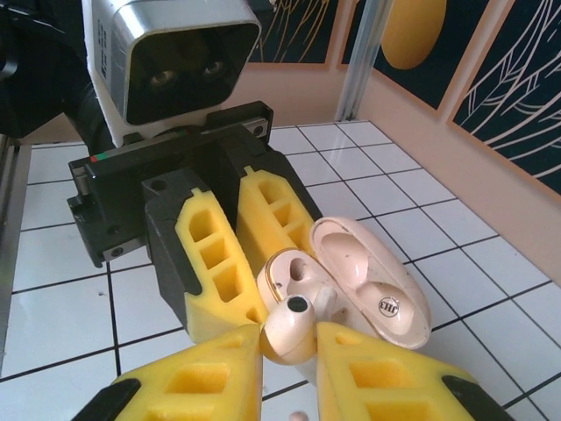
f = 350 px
Q1. The point at column 518, row 38 or the point at column 195, row 383: which one is farther away from the camera? Format: JSON
A1. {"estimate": "point at column 518, row 38"}

Q2. Say whether the point at column 352, row 327 is located less than 9 in from the camera that shot this. Format: JSON
A2. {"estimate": true}

Q3. I'd like the distance from the camera to the point at column 521, row 104. (in inches) Roughly is fine. Format: JSON
A3. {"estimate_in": 21}

Q4. Please report the distance between the lens and the point at column 468, row 102. (in inches) Roughly is fine. Format: JSON
A4. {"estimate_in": 24}

